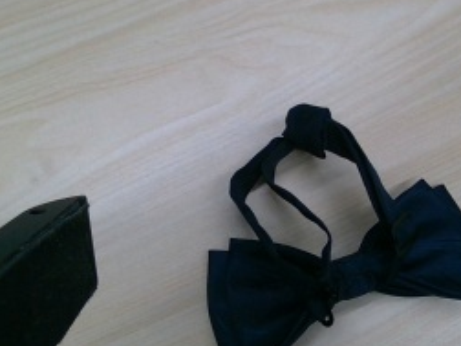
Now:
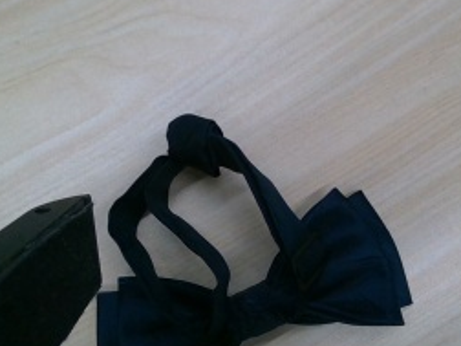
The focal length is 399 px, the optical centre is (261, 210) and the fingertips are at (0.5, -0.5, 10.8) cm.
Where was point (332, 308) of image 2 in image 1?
[418, 279]
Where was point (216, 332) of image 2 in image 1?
[318, 288]
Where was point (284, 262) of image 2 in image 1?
[379, 235]
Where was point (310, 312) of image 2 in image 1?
[399, 280]
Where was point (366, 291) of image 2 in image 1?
[448, 269]
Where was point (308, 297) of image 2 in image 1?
[398, 267]
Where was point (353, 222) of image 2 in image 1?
[438, 209]
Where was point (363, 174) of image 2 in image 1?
[444, 171]
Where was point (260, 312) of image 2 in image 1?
[357, 275]
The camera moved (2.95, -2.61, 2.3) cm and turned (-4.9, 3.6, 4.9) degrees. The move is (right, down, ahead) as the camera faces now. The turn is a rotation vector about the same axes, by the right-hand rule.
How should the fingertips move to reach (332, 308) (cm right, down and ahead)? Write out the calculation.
In image 1: (418, 279)
Lens distortion: small
Corrected for the turn = (418, 279) rotated by (4.9, -3.6, -4.9) degrees = (392, 231)
Shift in y = 231 − 308 = -77 px
Pixels from centre = 231 − 210 = 21 px
Depth = (focal length × move down − pixels from centre × move ahead) / shift = (399 × (-2.61) − 21 × 2.3) / (-77) = (-1041.39 − 48.3) / (-77) = -1089.69 / (-77) = 14.2 cm
Right of the camera = (x − centre x) × depth / focal length = (332 − 261) × 14.2 / 399 = 2.5 cm
Down from the camera = (y − centre y) × depth / focal length = (308 − 210) × 14.2 / 399 = 3.5 cm
Offset = (right, down, depth) − fingertips = (2.5, 3.5, 14.2) − (0.5, -0.5, 10.8) = (2.0, 4.0, 3.4) cm
If I closed now, would that point be between the fingertips? no
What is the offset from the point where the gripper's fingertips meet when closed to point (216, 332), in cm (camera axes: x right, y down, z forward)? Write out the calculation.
In image 1: (318, 288)
Lens distortion: small
Corrected for the turn = (318, 288) rotated by (4.9, -3.6, -4.9) degrees = (297, 249)
Shift in y = 249 − 332 = -83 px
Pixels from centre = 249 − 210 = 39 px
Depth = (focal length × move down − pixels from centre × move ahead) / shift = (399 × (-2.61) − 39 × 2.3) / (-83) = (-1041.39 − 89.7) / (-83) = -1131.09 / (-83) = 13.6 cm
Right of the camera = (x − centre x) × depth / focal length = (216 − 261) × 13.6 / 399 = -1.5 cm
Down from the camera = (y − centre y) × depth / focal length = (332 − 210) × 13.6 / 399 = 4.2 cm
Offset = (right, down, depth) − fingertips = (-1.5, 4.2, 13.6) − (0.5, -0.5, 10.8) = (-2.0, 4.7, 2.8) cm
If I closed now, would that point be between the fingertips? no
